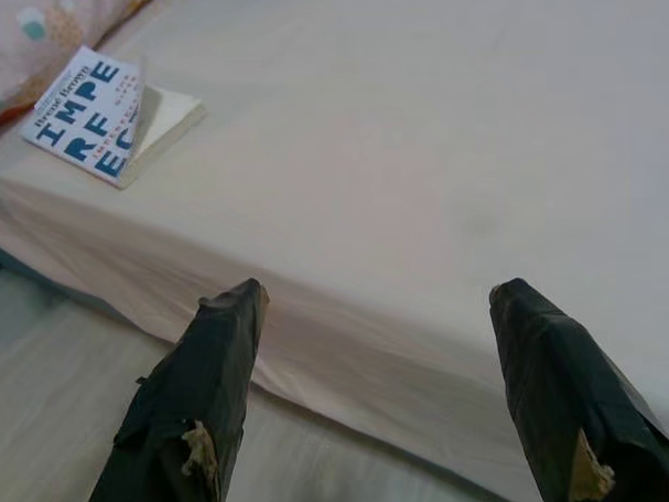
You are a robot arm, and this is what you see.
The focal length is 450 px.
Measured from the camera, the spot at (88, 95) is 52.8 cm away.
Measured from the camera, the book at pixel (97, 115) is 50.7 cm away.
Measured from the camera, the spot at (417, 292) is 35.7 cm away.
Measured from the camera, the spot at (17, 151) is 51.8 cm away.
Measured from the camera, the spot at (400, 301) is 35.7 cm away.
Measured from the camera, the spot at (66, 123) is 51.4 cm away.
